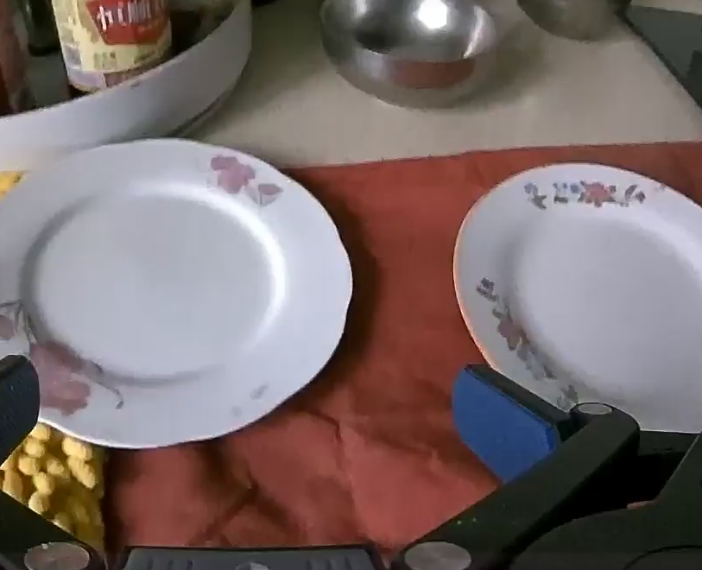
The actual distance between pixel (458, 79) and pixel (79, 189) is close to 9.1 in.
Relative to the camera, pixel (166, 351) sits at a depth of 10.4 in.
The camera sees pixel (598, 322) at a depth of 11.5 in.
Of pixel (458, 79) and pixel (629, 317), the one farther from the camera is pixel (458, 79).
In camera coordinates, pixel (79, 189) has a depth of 12.3 in.
